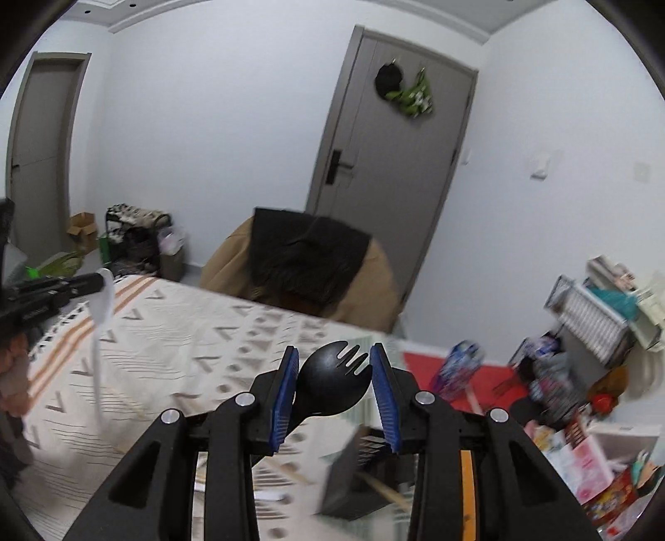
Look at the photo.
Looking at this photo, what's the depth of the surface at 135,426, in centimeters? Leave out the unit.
22.3
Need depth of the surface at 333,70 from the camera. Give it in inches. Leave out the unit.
46.2
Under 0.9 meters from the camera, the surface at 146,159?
No.
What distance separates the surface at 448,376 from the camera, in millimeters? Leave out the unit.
405
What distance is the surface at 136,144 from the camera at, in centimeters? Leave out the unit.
131.9
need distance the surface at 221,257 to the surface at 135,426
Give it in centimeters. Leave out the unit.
47.7
